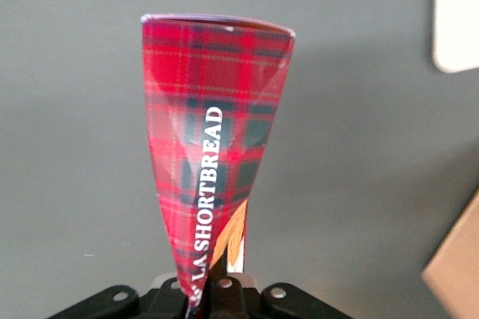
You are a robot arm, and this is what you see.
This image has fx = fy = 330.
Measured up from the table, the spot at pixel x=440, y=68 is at 0.0 in.
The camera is 19.9 in above the table.
